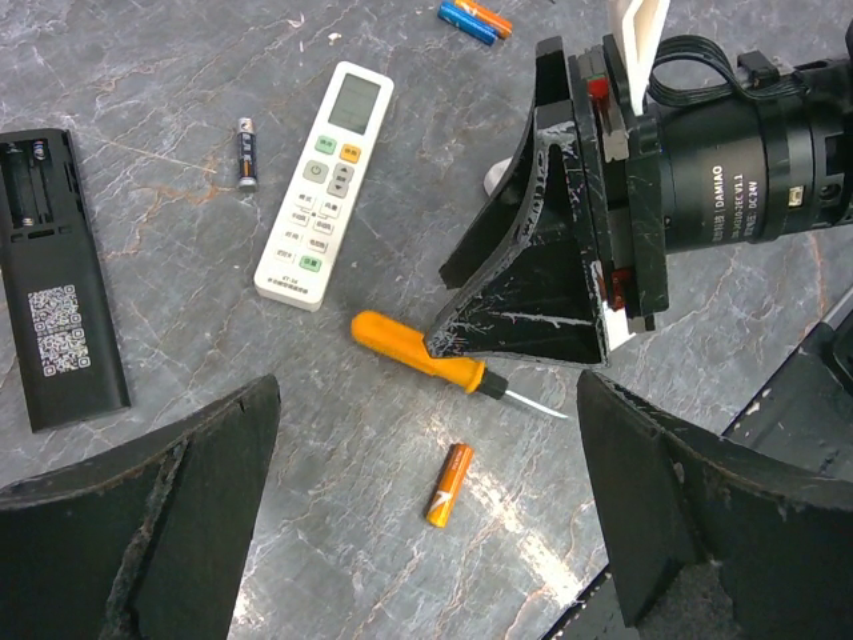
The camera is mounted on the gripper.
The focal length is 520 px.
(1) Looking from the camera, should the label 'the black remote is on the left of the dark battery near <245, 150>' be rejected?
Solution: no
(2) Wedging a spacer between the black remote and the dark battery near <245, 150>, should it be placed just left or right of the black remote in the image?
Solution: right
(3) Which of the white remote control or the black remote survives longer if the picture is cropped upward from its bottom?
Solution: the white remote control
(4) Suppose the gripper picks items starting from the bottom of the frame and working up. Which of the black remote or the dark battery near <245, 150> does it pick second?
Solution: the dark battery
